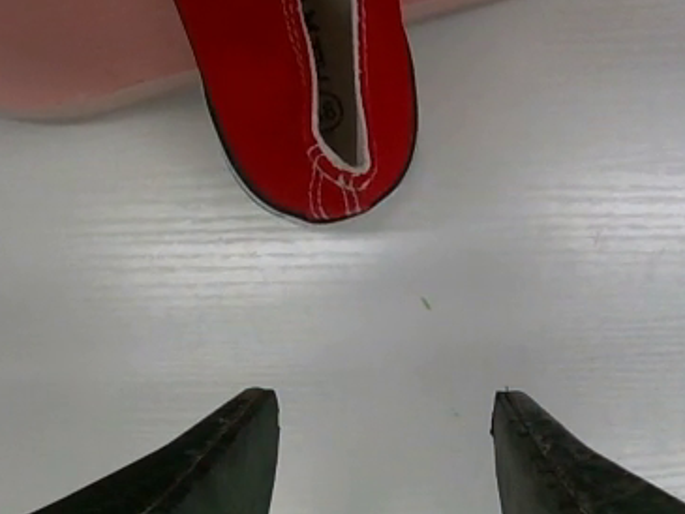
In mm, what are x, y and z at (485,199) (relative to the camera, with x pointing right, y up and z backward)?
(55, 22, -279)

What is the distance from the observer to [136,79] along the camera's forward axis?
26.2 cm

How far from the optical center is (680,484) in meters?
0.272

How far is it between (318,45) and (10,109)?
127mm

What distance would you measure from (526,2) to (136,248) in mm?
174

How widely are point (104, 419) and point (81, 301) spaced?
0.046 meters

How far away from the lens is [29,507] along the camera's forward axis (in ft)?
0.946

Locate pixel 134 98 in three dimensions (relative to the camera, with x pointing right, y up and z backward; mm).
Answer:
(-72, 55, -271)

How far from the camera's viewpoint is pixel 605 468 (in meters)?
0.094

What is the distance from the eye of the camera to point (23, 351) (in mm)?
289

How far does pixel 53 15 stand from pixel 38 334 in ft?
0.377

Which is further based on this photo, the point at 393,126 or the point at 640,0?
the point at 640,0

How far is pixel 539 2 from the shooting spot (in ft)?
0.914

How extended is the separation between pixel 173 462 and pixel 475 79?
21.4 cm

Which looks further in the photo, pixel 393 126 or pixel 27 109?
pixel 27 109

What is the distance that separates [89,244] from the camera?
0.288 metres

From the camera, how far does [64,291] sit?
0.289 m

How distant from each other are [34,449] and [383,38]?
20.4cm

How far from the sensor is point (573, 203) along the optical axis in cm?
27.7

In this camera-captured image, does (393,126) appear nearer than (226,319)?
Yes

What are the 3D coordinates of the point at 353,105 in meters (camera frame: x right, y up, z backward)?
(0.003, 0.040, -0.199)
